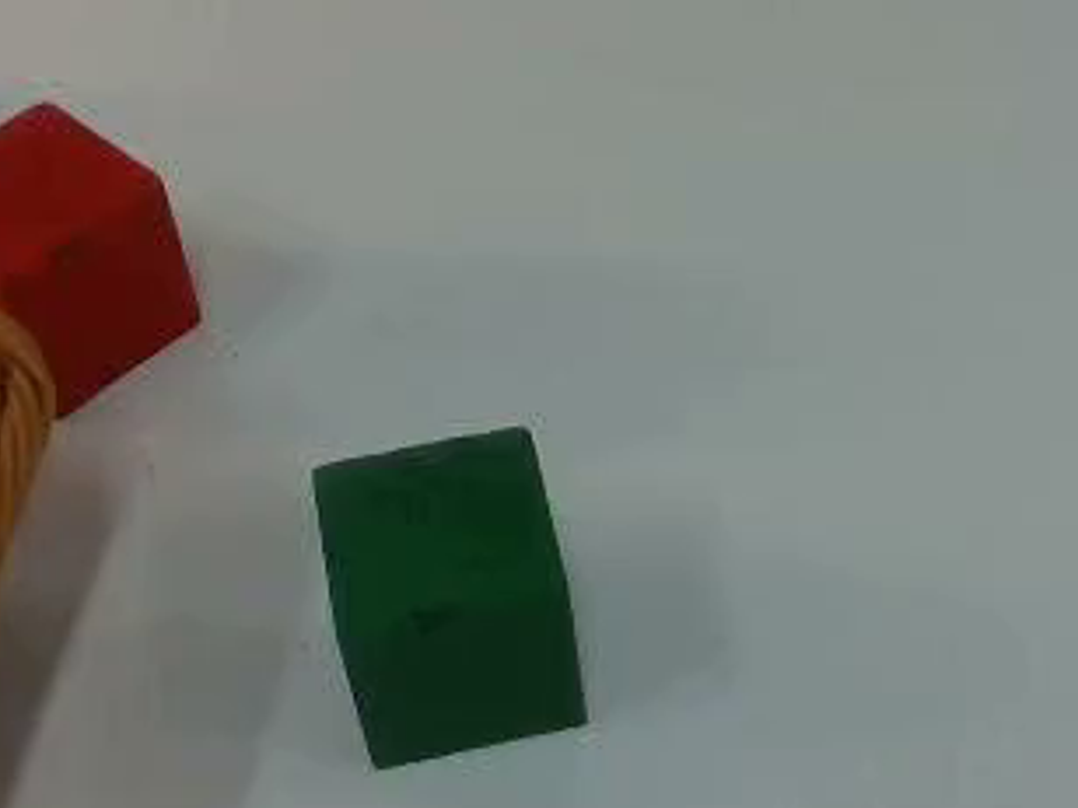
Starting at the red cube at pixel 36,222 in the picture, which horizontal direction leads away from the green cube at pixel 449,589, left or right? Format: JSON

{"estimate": "left"}

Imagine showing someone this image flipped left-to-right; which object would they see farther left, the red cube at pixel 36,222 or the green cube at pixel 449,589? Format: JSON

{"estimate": "the green cube"}

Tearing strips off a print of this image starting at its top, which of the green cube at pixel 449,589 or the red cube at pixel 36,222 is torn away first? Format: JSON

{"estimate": "the red cube"}

